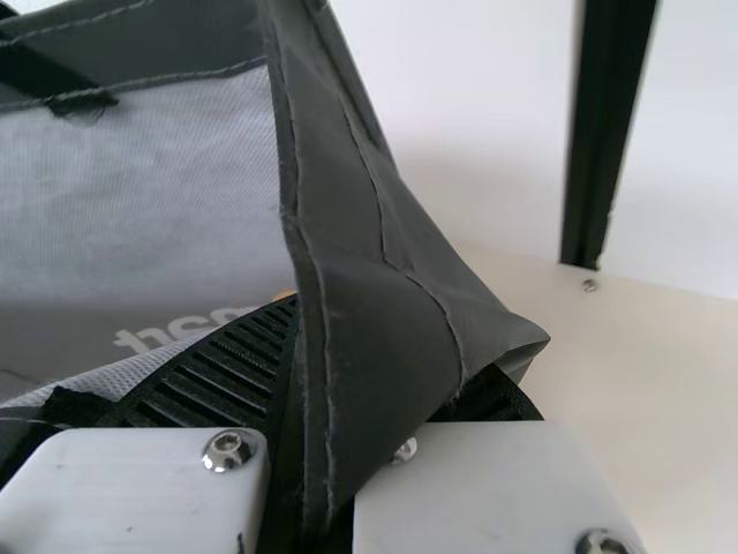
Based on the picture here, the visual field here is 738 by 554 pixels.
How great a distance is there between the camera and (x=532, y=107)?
343 mm

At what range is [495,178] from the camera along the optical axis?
0.424 metres

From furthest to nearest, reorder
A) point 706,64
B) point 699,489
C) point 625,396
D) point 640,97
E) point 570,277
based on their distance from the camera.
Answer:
point 570,277 → point 625,396 → point 699,489 → point 640,97 → point 706,64

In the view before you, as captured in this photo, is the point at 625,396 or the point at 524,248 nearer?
the point at 625,396

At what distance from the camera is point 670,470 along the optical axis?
359 millimetres

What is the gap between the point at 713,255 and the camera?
0.379 metres

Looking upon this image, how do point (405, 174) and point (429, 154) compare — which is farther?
point (405, 174)

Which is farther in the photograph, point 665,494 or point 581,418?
point 581,418

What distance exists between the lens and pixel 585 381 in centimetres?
41.3

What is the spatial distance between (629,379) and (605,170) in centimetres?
18.9

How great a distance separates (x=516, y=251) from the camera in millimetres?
502

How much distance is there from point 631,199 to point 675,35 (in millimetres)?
142

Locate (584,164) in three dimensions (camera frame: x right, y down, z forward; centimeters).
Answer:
(17.1, -8.9, 35.9)

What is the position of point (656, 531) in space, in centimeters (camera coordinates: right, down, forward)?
(21.7, 19.3, 34.0)

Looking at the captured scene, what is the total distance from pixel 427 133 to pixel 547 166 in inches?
4.35

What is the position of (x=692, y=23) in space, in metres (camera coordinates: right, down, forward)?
(0.177, -0.139, 0.247)

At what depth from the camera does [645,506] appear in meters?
0.350

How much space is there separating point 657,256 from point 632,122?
0.154m

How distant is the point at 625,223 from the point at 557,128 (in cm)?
11.5

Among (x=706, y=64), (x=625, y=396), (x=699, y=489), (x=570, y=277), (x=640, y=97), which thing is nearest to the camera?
(x=706, y=64)

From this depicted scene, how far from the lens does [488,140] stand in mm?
390

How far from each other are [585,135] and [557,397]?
22.9 cm

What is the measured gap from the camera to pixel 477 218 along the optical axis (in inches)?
19.10
